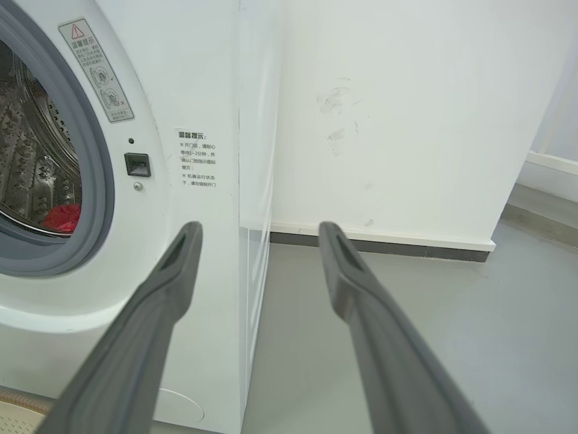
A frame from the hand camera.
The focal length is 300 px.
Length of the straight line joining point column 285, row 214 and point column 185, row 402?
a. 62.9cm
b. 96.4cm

a

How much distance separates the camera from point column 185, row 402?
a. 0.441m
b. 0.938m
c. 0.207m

a

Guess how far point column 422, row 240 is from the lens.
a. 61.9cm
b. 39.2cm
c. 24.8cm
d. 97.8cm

d

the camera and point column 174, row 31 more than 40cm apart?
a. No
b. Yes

a

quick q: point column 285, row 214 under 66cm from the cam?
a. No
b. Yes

a

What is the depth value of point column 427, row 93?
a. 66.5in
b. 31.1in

b

